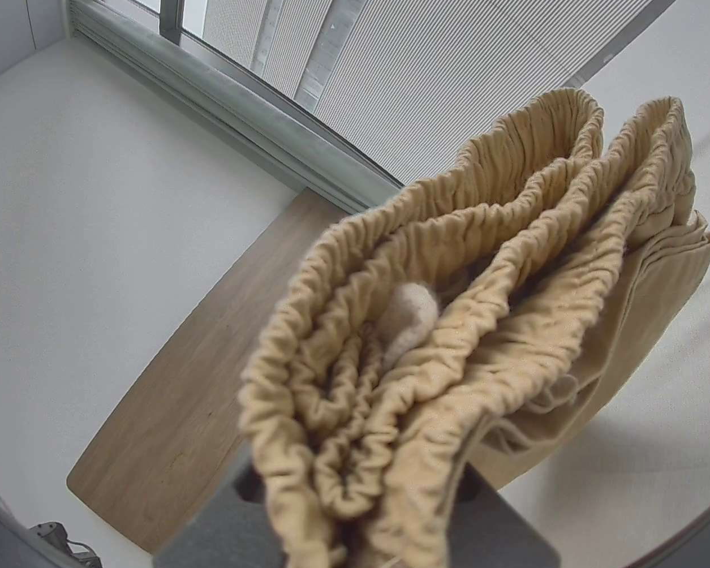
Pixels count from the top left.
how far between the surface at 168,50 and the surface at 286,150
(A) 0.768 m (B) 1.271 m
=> A
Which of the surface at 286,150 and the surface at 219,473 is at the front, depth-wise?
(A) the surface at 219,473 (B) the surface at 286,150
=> A
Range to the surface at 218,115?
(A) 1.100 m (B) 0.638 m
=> A
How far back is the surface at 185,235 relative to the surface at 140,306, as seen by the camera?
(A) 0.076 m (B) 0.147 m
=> B
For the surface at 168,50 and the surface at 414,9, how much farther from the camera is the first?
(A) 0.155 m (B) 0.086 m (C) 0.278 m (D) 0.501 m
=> C
